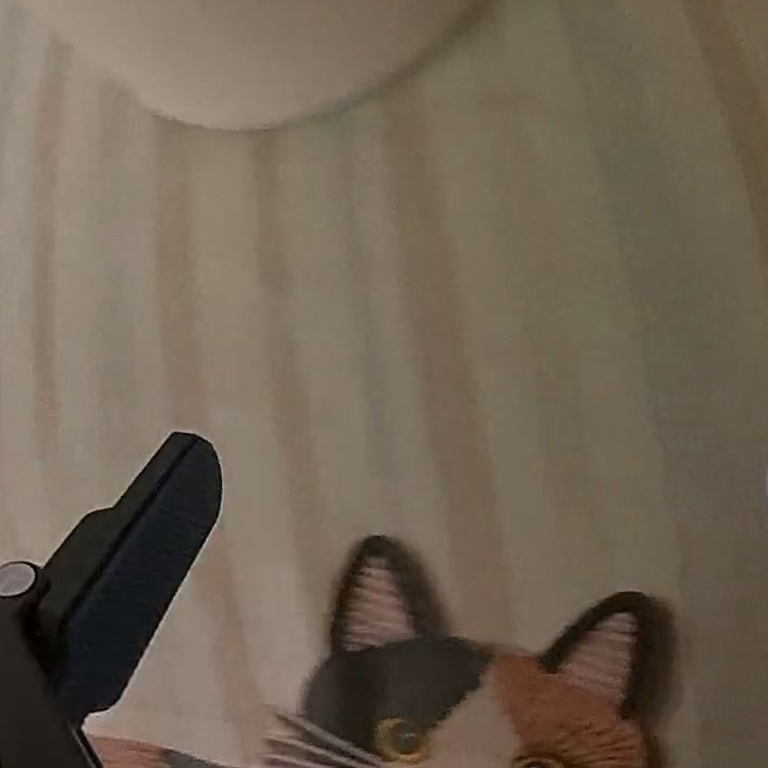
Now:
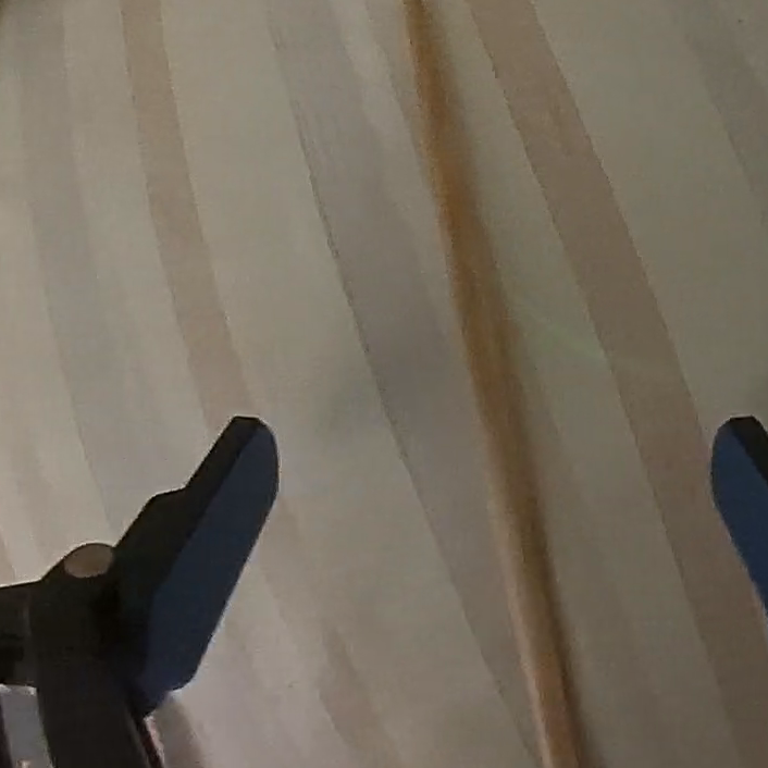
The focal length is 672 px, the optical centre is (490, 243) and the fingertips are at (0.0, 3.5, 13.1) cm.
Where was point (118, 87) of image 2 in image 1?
[692, 58]
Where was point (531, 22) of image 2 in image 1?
out of view
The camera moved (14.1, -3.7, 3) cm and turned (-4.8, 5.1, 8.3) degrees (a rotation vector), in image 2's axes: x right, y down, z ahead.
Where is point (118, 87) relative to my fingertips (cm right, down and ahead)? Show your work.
In image 1: (692, 58)
Lens distortion: too large to triangulate
Estimated depth ≈ 16.6 cm
Right of the camera ≈ -10.6 cm
Down from the camera ≈ -4.4 cm
From the fingertips = (right, down, depth) − fingertips = (-10.6, -4.4, 16.6) − (0.0, 3.5, 13.1) = (-10.6, -7.9, 3.5) cm
Between the fingers? no
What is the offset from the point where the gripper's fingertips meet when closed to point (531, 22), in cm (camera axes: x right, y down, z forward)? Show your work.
In image 1: out of view, so can't triangulate
Estimated depth ≈ 16.3 cm
Right of the camera ≈ 1.0 cm
Down from the camera ≈ -5.6 cm
From the fingertips = (right, down, depth) − fingertips = (1.0, -5.6, 16.3) − (0.0, 3.5, 13.1) = (1.0, -9.1, 3.2) cm
Between the fingers? no
